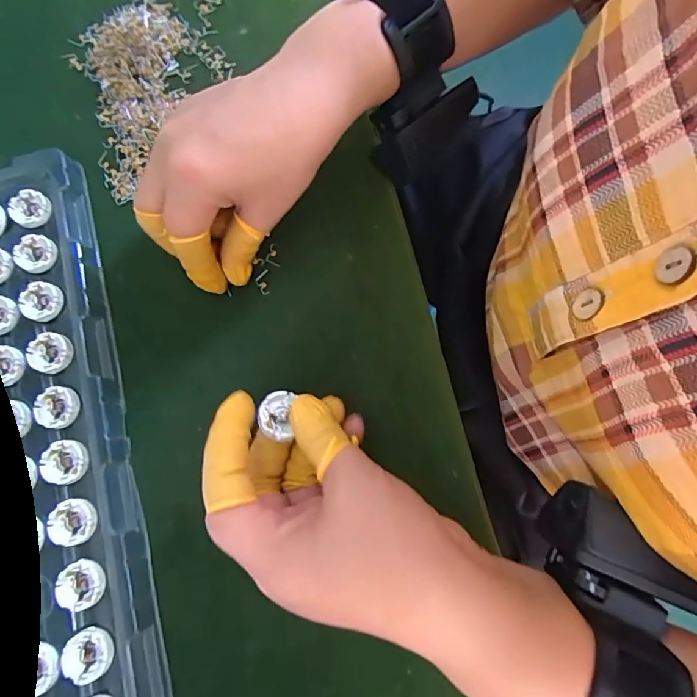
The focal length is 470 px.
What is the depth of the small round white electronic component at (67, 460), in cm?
25.0
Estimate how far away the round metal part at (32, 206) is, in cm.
28.7
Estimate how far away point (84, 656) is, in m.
0.23
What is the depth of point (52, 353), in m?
0.26
